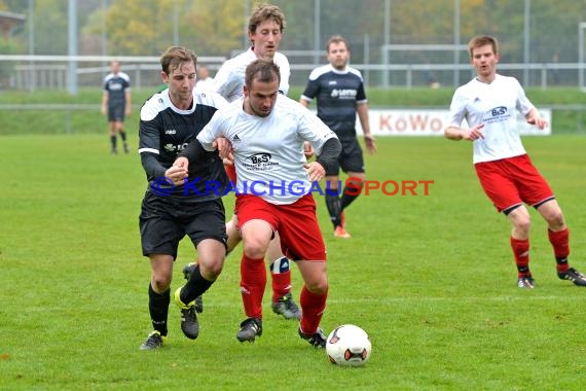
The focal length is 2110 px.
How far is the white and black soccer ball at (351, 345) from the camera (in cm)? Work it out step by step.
Edge pixels: (325, 345), (372, 345)
Actual span ≈ 27.1 cm
Span in the image = 372 − 325 = 47 px
Distance = focal length × actual span ÷ span in the image = 2110 × 27.1 ÷ 47 = 1216.6 cm
